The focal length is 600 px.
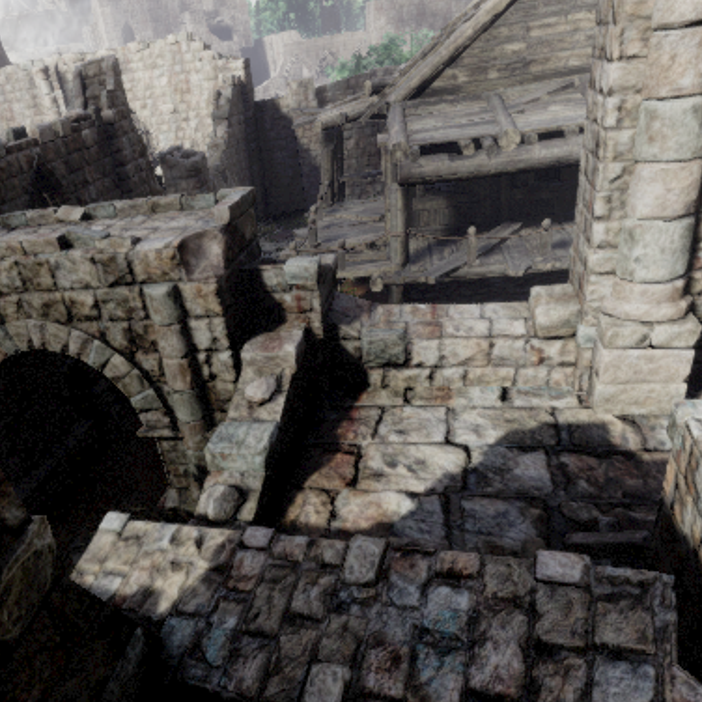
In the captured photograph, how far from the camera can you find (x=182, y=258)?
7.55 metres

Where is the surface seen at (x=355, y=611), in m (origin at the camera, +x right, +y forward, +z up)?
(0.02, 4.09, -1.83)

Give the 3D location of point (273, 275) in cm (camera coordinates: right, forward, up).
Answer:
(-112, 841, 104)

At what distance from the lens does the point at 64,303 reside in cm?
806

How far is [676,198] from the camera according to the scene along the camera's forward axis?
7.07m

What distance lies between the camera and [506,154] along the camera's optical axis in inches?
522

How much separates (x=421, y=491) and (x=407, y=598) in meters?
2.97

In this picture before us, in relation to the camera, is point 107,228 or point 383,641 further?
point 107,228

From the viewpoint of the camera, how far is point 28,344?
27.4ft

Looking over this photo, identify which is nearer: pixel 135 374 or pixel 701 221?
pixel 701 221

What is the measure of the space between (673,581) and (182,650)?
3300 mm

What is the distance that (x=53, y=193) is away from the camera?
13.6 metres

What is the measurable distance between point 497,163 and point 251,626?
11413mm

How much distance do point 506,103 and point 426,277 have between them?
443 centimetres

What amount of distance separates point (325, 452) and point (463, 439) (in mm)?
1784

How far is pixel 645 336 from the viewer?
25.0 ft

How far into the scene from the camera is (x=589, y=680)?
11.1 feet

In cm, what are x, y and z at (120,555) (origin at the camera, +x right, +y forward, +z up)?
(-213, 516, -189)

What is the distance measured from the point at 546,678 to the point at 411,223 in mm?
13546

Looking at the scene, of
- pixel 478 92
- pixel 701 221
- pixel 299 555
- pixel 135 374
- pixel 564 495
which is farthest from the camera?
pixel 478 92

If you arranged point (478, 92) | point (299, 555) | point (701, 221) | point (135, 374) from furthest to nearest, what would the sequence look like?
point (478, 92), point (135, 374), point (701, 221), point (299, 555)

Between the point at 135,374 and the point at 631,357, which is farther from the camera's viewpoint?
the point at 135,374

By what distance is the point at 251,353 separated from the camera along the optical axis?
7982mm
